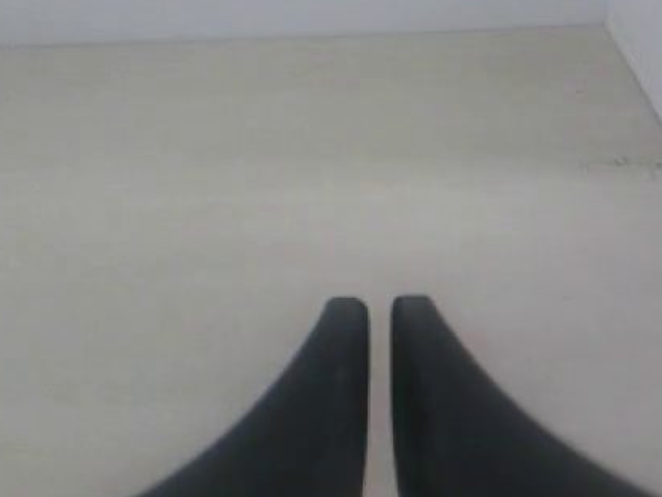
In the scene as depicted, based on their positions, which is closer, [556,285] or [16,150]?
[556,285]

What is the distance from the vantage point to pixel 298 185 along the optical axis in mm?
486

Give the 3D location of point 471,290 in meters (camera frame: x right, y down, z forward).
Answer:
(0.071, 0.021, 0.397)

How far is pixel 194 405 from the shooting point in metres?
0.355

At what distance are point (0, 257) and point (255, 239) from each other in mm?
141

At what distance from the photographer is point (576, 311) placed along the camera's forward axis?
14.99 inches

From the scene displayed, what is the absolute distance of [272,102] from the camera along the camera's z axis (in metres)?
0.576

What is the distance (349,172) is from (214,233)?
0.094 m

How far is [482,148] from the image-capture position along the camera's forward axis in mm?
501

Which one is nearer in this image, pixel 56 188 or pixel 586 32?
pixel 56 188

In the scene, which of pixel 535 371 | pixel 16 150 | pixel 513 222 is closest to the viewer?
pixel 535 371

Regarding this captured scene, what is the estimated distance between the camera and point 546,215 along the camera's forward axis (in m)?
0.439

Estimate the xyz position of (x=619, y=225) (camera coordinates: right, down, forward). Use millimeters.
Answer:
(161, -13, 428)

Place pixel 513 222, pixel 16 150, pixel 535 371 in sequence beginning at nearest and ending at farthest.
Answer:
pixel 535 371
pixel 513 222
pixel 16 150

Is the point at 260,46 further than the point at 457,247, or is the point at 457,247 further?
the point at 260,46

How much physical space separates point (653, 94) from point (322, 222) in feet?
0.832

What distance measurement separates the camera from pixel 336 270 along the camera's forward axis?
41.9 centimetres

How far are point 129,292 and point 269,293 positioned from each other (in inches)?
2.91

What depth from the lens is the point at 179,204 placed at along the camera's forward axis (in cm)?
47.9

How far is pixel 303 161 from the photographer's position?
507 millimetres

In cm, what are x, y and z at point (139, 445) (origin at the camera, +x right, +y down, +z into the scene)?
(-7.9, 8.1, 34.3)

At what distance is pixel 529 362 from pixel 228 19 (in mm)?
432

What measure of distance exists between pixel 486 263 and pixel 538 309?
1.64 inches
